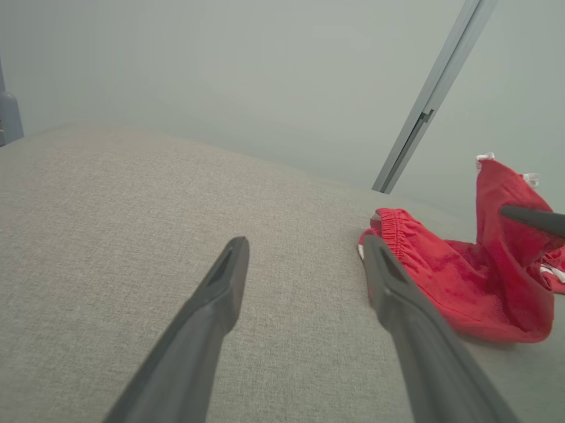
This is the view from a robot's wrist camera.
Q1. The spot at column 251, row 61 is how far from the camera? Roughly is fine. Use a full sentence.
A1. The camera is 671 mm from the spot at column 251, row 61.

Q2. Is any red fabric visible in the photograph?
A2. Yes, on the right.

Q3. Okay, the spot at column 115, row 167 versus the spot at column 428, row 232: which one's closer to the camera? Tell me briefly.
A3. The spot at column 428, row 232 is in front.

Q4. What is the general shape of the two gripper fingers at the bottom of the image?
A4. Long and tapering, with blunt tips.

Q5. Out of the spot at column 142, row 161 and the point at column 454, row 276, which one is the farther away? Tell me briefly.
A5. The spot at column 142, row 161 is deeper.

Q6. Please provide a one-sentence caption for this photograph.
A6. A gripper's two fingers extend over a pale, textured surface in front of a plain wall.

